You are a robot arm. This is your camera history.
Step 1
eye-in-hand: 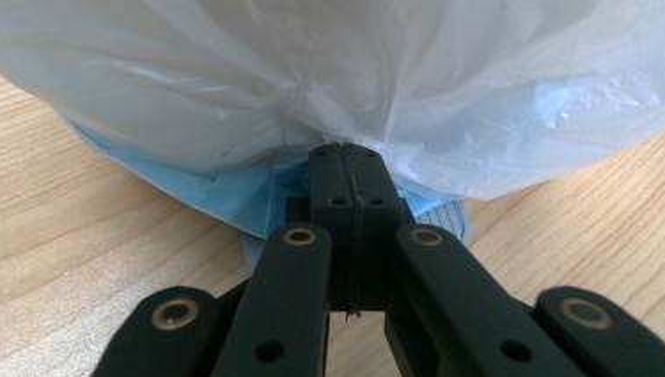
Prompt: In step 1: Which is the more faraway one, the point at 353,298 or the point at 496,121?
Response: point at 496,121

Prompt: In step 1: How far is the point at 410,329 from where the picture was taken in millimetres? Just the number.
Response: 74

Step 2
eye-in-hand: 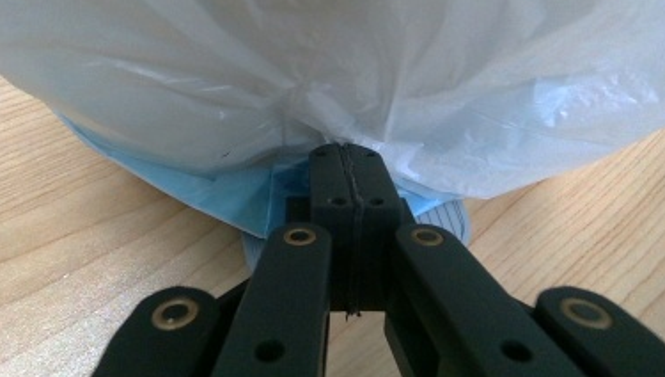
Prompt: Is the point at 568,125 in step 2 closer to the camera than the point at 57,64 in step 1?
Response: no

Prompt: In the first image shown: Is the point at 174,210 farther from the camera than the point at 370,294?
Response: yes

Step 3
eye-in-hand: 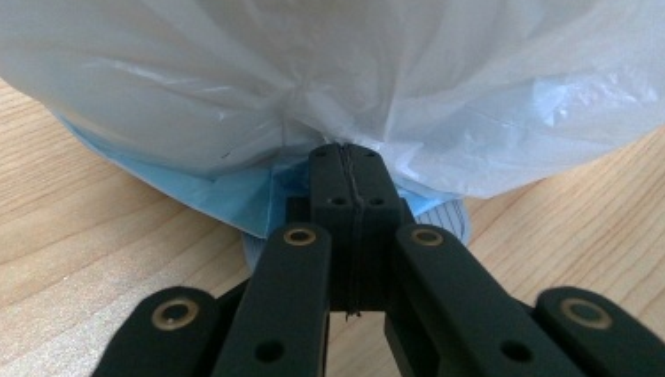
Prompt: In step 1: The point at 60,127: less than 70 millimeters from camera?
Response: no

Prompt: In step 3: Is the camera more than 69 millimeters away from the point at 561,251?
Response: yes

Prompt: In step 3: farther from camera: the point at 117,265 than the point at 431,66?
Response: yes

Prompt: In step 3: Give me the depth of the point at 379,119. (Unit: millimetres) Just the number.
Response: 98

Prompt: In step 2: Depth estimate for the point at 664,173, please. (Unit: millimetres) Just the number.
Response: 157

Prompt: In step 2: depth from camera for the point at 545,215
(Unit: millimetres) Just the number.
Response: 138

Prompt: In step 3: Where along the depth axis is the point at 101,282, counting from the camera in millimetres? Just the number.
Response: 103

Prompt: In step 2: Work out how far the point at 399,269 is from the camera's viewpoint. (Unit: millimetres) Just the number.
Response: 73

